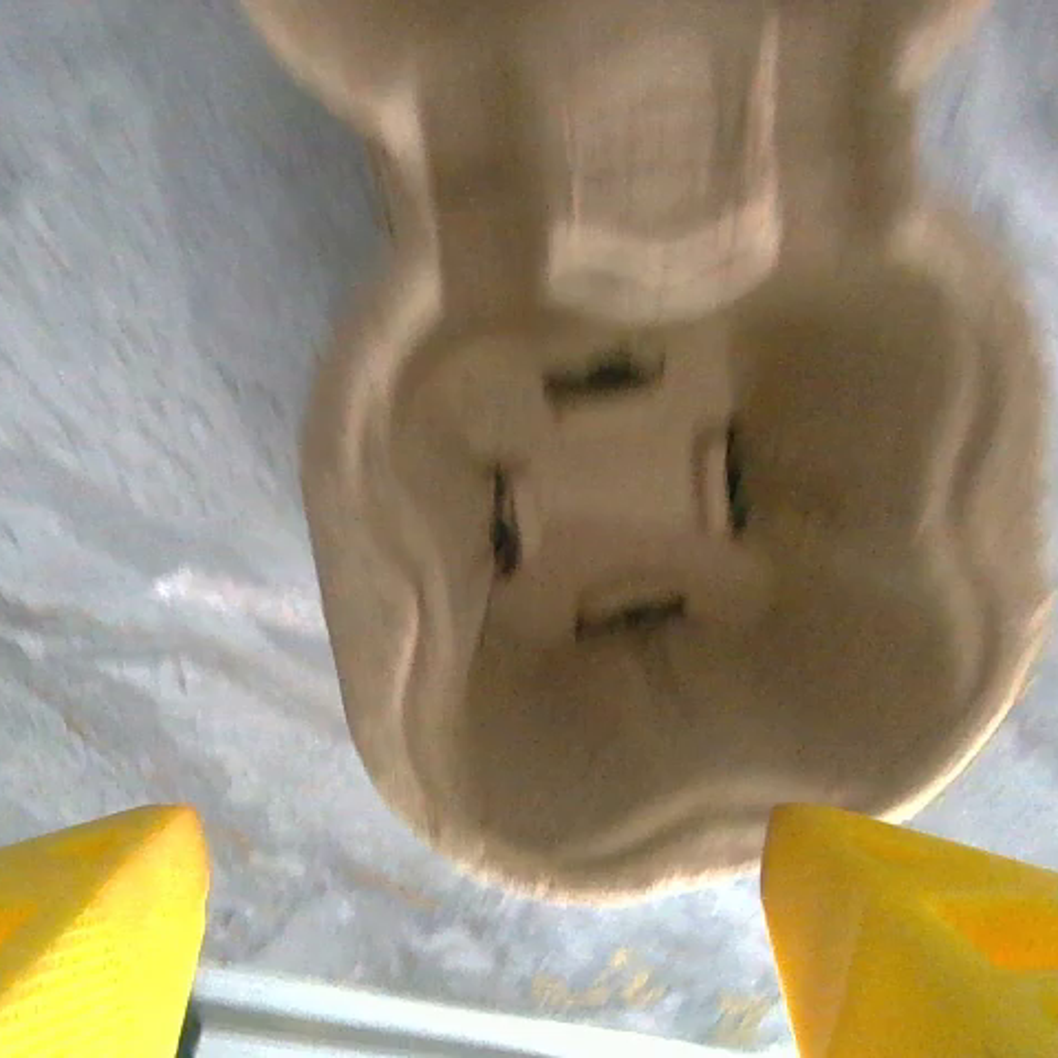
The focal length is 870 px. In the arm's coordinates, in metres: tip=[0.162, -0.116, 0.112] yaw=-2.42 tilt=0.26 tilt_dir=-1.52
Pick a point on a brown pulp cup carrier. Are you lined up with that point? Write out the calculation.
Brown pulp cup carrier: pixel (673, 446)
Spot straight below the gripper: (442, 708)
Error right in the image: about 0.049 m
Error up in the image: about 0.033 m
Image right, in the arm's axes = (cos(yaw), sin(yaw)) = (cos(-2.42), sin(-2.42)) = (-0.751, -0.661)
Image up, in the arm's axes = (-sin(yaw), cos(yaw)) = (0.661, -0.751)
Move = error right * image right + error up * image up = 0.049 * (-0.751, -0.661) + 0.033 * (0.661, -0.751) = (-0.015, -0.057) m
Target = tip + move = (0.162, -0.116) + (-0.015, -0.057) = (0.147, -0.173) m
Length of the move = sqrt((-0.015)^2 + (-0.057)^2) = 0.059 m
Lined up (within 0.02 m)? 0.059 >= 0.02, so no
